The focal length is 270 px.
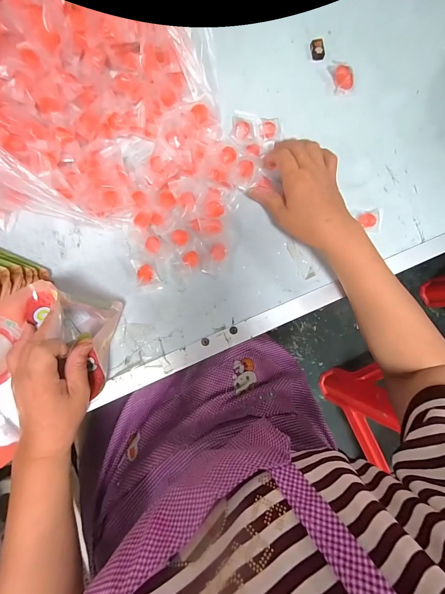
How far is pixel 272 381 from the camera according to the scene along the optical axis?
16.45 inches

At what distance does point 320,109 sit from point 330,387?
0.880 metres

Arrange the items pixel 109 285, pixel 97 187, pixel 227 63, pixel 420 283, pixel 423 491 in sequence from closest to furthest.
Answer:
pixel 423 491 → pixel 97 187 → pixel 109 285 → pixel 227 63 → pixel 420 283

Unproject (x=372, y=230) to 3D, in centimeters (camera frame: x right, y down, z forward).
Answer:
(20.7, -9.2, 37.6)

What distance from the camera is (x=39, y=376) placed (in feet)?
0.872

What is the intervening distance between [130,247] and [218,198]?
13.1 cm

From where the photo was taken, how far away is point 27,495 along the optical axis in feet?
0.885

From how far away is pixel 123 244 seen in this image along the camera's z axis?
0.356 m

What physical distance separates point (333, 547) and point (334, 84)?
0.527 m

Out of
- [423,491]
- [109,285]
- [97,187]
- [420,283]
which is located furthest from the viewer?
[420,283]

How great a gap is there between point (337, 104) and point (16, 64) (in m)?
0.404

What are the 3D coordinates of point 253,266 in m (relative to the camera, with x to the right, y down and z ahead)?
(0.041, -0.041, 0.363)

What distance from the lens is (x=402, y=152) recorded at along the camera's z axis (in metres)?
0.400

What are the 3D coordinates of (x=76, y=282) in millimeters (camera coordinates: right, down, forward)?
(-184, -18, 344)

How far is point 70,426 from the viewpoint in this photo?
288 mm

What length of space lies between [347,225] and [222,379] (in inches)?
10.65

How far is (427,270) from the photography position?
113.5 cm

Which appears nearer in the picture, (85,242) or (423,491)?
(423,491)

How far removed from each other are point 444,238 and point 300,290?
22.9 cm

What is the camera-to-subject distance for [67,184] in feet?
1.023

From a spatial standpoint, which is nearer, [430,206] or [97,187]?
[97,187]

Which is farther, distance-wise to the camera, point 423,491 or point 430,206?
point 430,206

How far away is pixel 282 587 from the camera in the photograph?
170 millimetres
